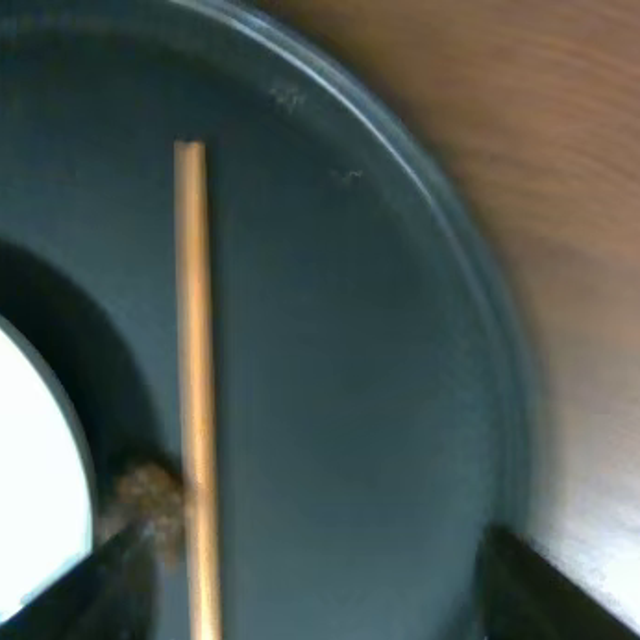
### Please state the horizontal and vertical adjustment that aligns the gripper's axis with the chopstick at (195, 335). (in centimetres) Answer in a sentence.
To center the chopstick at (195, 335) on the tool axis, the gripper moves 4.3 cm to the left and 2.5 cm down.

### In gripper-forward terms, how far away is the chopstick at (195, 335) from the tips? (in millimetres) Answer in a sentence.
The fingertips would draw even with the chopstick at (195, 335) after a forward move of 133 mm.

